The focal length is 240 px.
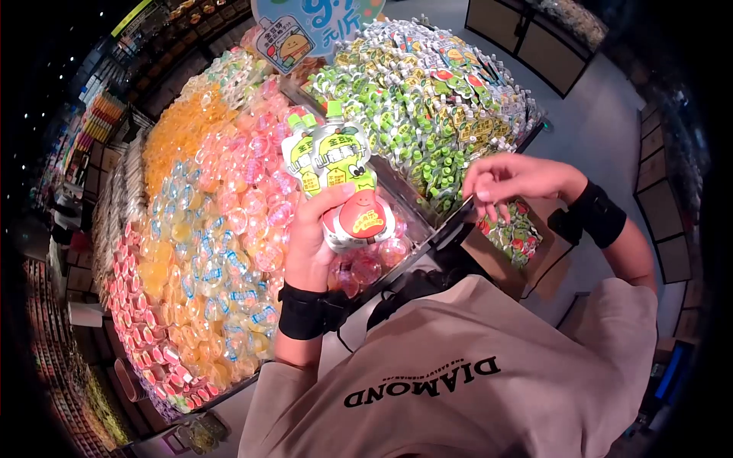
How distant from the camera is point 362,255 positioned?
0.61 meters

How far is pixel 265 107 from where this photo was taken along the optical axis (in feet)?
2.09

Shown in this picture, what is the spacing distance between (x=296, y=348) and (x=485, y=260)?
2.107 ft

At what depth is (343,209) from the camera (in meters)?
0.25

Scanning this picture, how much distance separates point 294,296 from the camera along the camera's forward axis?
1.027 feet

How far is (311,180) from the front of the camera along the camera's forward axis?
0.26 meters

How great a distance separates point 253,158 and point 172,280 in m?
0.46

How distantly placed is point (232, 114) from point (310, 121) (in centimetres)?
72.1

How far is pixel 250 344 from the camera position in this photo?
52.6 cm

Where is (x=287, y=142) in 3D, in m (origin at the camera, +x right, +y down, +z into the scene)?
(-0.084, -0.101, 0.254)

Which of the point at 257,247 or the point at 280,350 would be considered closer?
the point at 280,350

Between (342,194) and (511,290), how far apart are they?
701 millimetres

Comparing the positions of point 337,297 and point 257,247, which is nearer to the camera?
point 337,297

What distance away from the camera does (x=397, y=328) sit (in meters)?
0.39

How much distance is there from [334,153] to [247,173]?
45.8 centimetres

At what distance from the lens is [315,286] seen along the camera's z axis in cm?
31.4

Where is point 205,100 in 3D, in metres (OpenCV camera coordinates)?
(-0.695, -0.583, 0.777)

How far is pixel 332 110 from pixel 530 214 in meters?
0.93

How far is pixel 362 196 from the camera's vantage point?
250 millimetres

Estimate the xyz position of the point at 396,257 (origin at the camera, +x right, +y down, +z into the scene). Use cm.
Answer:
(9.7, 7.2, 61.0)
